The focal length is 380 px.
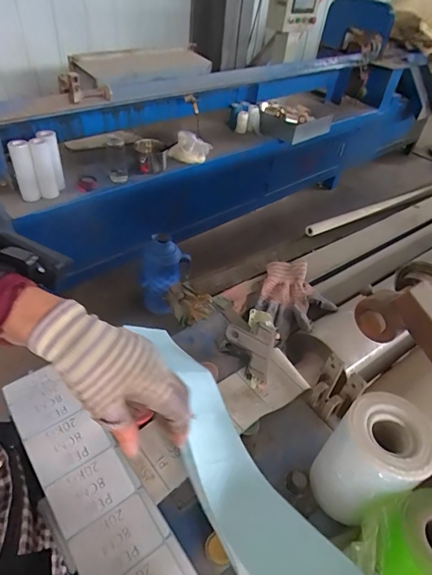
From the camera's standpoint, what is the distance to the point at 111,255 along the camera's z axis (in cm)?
167.5

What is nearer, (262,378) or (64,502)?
(64,502)

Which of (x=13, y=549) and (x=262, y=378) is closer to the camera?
(x=13, y=549)

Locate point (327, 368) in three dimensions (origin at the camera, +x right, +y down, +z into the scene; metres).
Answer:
(0.132, 0.096, 0.448)

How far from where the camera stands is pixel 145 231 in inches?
64.31

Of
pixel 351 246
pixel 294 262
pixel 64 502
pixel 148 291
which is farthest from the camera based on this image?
pixel 148 291

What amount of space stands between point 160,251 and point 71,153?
0.687 meters

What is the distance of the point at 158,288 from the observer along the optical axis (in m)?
1.668

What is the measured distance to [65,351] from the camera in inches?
11.84

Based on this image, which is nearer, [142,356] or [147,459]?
[142,356]

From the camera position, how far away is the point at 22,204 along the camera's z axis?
1478 mm

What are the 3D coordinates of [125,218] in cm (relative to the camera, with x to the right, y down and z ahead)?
(-39.0, -29.5, 162.6)

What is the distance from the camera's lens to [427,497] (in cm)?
30.5

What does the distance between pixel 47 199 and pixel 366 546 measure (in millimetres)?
1515

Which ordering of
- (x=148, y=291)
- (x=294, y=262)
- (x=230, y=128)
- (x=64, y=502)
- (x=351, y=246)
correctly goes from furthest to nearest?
(x=230, y=128)
(x=148, y=291)
(x=351, y=246)
(x=294, y=262)
(x=64, y=502)

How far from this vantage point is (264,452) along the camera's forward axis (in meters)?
0.418

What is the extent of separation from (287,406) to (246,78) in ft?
6.723

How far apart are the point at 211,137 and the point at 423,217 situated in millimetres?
1369

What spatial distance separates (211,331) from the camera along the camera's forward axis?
0.538m

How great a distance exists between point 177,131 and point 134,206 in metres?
0.478

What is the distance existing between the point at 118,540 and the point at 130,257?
1397 mm

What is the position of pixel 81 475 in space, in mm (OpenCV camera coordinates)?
(-133, 186, 372)

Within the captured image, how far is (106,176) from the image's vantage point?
1593 mm
